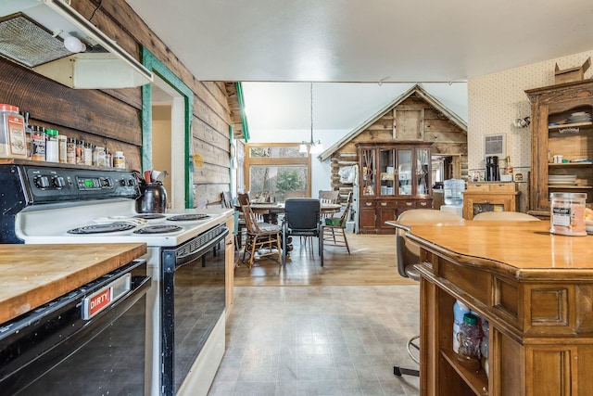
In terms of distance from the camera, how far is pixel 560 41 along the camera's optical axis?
9.04 feet

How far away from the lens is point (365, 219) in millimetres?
6535

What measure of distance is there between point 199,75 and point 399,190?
4843mm

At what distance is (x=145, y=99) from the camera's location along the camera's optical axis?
2.13m

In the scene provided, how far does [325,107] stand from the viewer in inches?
259

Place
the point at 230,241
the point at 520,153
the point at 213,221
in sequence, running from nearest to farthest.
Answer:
the point at 213,221, the point at 230,241, the point at 520,153

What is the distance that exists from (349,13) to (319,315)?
7.84ft

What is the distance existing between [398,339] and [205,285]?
58.0 inches

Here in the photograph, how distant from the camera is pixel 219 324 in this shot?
5.72ft

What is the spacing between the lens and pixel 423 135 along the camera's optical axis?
709 centimetres

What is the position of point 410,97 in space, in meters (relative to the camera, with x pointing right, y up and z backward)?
(2.72, 2.40, -7.05)

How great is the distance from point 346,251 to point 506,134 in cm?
269

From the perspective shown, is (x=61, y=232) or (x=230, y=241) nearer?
(x=61, y=232)

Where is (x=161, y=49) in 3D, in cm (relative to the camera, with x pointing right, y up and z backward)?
(-115, 127, -252)

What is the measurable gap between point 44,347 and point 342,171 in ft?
22.2

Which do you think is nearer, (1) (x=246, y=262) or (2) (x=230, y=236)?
(2) (x=230, y=236)

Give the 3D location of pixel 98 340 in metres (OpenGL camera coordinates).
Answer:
(-0.50, -0.36, -0.74)

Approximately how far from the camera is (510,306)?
0.74m

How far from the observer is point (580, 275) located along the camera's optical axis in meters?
0.67

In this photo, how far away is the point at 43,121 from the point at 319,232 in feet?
10.6

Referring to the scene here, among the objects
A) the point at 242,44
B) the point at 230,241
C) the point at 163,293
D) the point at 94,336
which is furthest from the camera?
the point at 242,44

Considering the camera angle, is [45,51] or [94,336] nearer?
[94,336]

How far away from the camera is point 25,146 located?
1.06m
